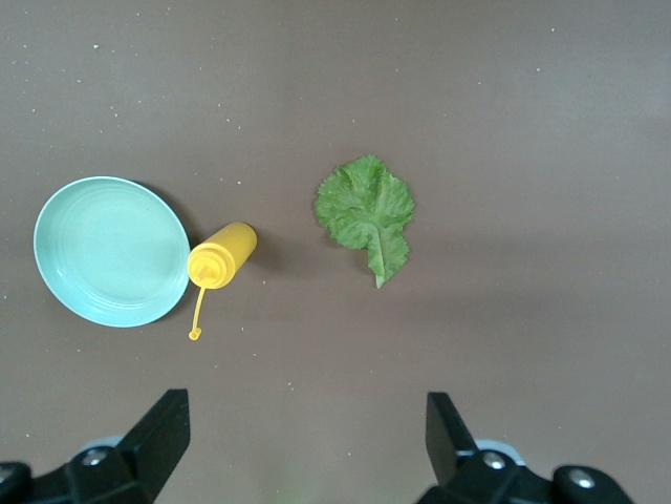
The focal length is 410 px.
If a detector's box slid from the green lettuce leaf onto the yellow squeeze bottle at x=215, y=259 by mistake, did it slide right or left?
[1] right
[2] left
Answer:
2
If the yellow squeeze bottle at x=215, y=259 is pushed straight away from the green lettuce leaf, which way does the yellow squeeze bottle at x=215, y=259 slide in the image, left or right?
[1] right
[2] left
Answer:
2
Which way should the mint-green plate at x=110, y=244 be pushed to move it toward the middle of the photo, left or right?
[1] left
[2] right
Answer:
2
